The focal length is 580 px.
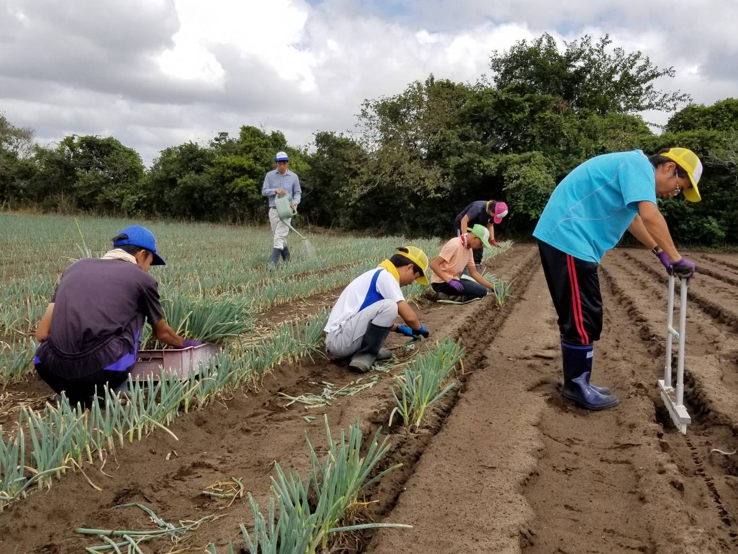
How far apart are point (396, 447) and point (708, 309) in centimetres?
546

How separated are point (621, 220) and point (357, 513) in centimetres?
226

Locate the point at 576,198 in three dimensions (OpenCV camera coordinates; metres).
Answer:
(1.19, -0.45, 3.35)

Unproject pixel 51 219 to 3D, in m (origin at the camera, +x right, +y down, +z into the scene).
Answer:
(-11.26, -2.05, 20.11)

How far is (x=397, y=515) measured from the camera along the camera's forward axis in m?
2.11

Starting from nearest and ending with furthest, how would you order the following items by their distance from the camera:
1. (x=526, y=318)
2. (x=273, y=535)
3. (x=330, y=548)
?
1. (x=273, y=535)
2. (x=330, y=548)
3. (x=526, y=318)

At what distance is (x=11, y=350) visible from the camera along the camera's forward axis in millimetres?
3306

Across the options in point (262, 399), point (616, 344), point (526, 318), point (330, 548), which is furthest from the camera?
point (526, 318)

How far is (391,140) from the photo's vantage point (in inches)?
803

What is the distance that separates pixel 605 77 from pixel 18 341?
21.3m

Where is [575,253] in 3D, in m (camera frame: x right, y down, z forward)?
(1.15, -0.13, 3.26)

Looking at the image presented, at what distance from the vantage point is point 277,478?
227 centimetres

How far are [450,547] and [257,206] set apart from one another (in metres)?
22.4

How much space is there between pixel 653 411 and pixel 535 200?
14.8 meters

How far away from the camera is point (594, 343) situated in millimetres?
5120

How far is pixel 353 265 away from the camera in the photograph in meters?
9.36

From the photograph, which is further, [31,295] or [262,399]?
[31,295]

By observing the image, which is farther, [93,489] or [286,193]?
[286,193]

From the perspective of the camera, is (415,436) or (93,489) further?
(415,436)

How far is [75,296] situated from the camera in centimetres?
276

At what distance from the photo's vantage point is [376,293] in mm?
3892

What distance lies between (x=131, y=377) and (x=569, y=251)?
8.40 ft

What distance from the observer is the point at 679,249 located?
15.6 meters
